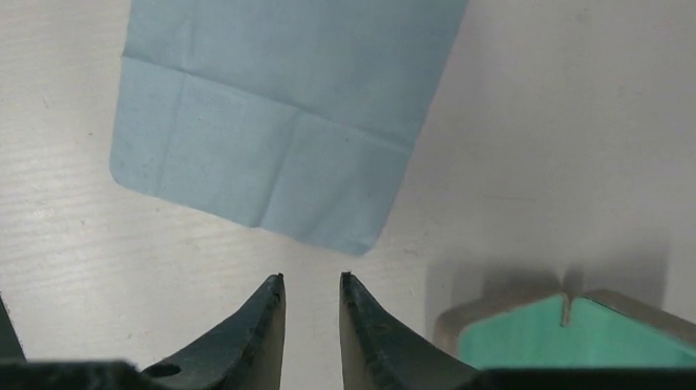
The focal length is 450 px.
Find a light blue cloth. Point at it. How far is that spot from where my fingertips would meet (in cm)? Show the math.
Where the fingertips would meet: pixel (312, 284), depth ≈ 14.9 cm
Light blue cloth: pixel (286, 64), depth ≈ 20.0 cm
Forward = object depth - fingertip depth = 20.0 - 14.9 = 5.1 cm
Right of the fingertips ≈ -1.2 cm
Down from the fingertips ≈ -9.1 cm
Total distance = √(forward² + right² + down²) = √(5.1² + (-1.2)² + (-9.1)²) = 10.5 cm
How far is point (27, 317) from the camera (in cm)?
25.7
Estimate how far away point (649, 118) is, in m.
0.19
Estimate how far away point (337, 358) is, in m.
0.24
